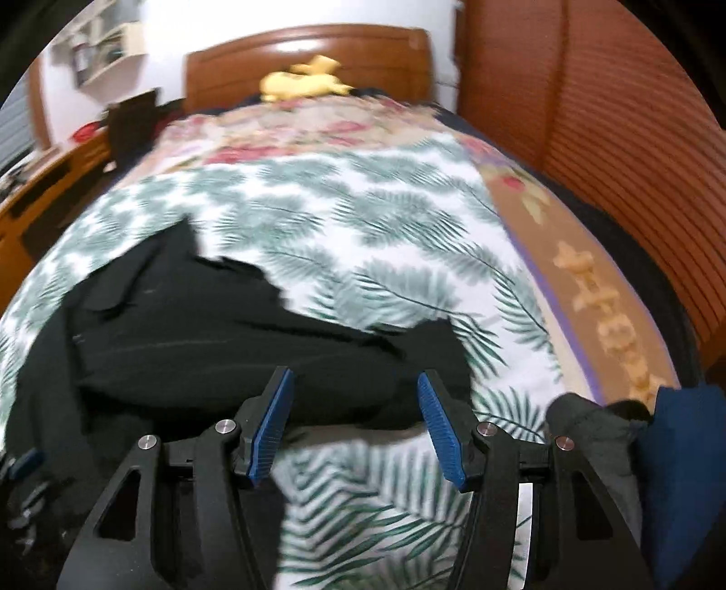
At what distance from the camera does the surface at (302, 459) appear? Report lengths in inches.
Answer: It's about 7.3 inches away.
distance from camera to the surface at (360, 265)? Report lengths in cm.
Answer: Around 32.3 centimetres.
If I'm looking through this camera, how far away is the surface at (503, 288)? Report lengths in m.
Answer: About 0.284 metres from the camera.
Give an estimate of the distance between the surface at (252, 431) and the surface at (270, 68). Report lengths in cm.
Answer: Estimated: 172.0 centimetres.
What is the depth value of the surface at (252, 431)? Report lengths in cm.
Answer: 7.2 centimetres from the camera.
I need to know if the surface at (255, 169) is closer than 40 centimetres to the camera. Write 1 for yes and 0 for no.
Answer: 0
